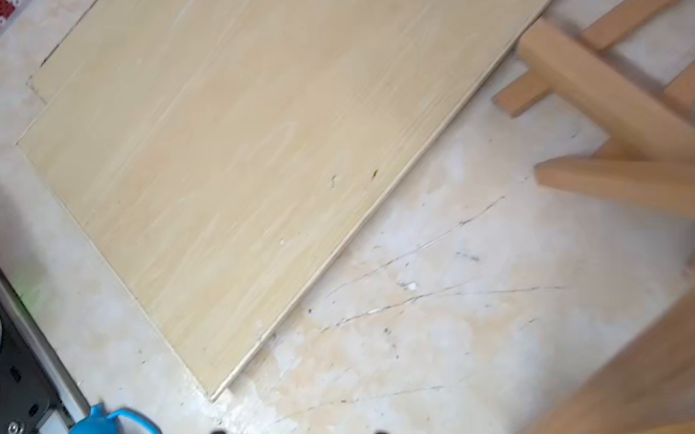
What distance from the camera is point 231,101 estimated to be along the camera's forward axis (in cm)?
40.3

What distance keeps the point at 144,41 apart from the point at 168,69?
43 millimetres

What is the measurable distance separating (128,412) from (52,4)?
405 millimetres

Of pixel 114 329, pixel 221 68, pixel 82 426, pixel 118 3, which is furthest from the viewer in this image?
pixel 118 3

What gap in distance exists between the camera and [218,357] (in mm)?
347

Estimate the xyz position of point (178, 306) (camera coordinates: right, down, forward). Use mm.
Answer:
(-134, 65, 360)

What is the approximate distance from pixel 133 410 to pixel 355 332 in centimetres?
19.0

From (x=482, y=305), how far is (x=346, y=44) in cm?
21.6

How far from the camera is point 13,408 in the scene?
37.1 centimetres

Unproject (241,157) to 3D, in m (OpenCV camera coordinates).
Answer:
(-0.091, -0.047, 0.392)

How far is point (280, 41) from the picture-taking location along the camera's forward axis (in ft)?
1.325

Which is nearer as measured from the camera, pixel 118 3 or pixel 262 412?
pixel 262 412

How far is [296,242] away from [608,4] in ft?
0.954

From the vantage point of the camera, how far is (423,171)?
0.378 meters

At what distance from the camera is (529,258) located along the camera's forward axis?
353 millimetres

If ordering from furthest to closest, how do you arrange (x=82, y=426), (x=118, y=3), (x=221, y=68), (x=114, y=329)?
(x=118, y=3)
(x=221, y=68)
(x=114, y=329)
(x=82, y=426)

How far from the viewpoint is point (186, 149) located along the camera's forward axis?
1.315 ft

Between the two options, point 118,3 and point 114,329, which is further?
point 118,3

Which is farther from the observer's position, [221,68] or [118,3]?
[118,3]

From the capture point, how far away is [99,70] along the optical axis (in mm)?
436

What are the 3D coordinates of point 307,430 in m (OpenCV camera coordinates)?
(-0.031, 0.144, 0.350)

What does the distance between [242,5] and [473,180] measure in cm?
25.1

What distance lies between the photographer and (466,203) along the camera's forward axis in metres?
0.368
